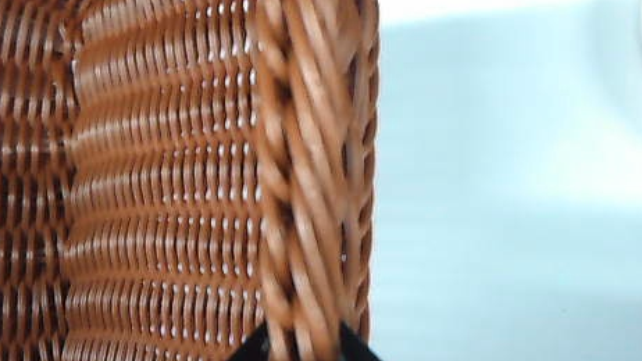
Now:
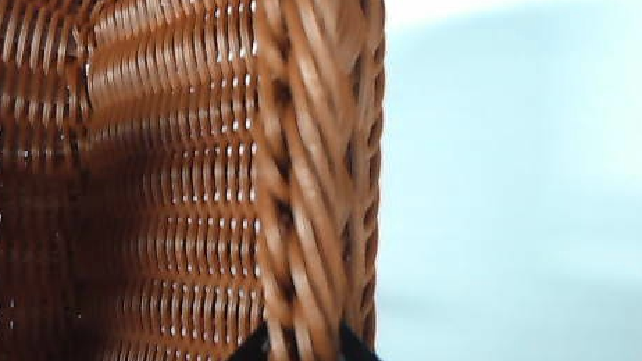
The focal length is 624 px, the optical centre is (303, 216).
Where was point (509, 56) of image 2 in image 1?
hidden
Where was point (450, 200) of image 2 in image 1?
hidden
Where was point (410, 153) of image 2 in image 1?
hidden
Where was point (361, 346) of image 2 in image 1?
on the gripper
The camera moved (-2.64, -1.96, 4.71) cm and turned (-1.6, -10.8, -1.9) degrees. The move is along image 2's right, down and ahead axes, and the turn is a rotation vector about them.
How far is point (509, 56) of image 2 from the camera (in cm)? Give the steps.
Same point in image 1: hidden, so can't triangulate
Depth: about 35.0 cm
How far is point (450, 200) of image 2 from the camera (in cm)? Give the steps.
Same point in image 1: hidden, so can't triangulate
Depth: about 33.4 cm
